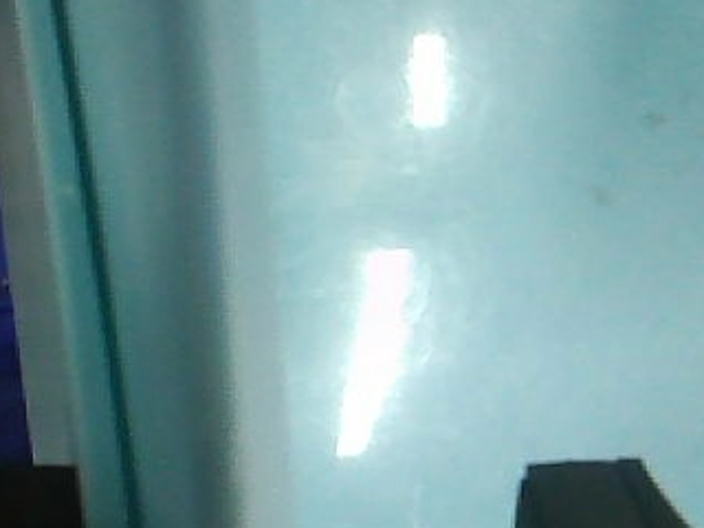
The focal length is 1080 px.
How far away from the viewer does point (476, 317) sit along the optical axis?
8.12 inches

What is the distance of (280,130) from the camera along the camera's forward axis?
18.4cm

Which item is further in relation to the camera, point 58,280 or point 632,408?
point 632,408

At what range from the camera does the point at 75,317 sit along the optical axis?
101mm

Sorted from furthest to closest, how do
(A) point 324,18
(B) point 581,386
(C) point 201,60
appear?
(B) point 581,386, (A) point 324,18, (C) point 201,60

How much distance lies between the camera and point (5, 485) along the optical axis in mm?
98

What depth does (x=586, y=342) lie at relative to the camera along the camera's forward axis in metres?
0.214

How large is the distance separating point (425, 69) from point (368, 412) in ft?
0.211

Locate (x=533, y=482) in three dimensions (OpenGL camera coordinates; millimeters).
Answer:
(16, -20, -101)

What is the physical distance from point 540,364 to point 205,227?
131mm

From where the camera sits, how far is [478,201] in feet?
0.658

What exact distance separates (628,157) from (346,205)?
0.186 ft

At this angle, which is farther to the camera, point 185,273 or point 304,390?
point 304,390

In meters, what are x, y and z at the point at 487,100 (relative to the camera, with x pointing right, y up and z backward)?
(0.024, 0.030, -0.196)

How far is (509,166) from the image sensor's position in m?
0.201

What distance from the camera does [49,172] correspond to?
105 millimetres

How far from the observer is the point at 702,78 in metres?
0.211

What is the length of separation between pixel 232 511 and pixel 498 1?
127 millimetres

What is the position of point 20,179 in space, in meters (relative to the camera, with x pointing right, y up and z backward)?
(-0.036, 0.009, -0.118)

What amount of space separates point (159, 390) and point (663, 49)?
0.144 m

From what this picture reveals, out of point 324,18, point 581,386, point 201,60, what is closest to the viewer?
point 201,60

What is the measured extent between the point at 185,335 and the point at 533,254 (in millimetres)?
122

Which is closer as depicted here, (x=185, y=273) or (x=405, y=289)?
(x=185, y=273)
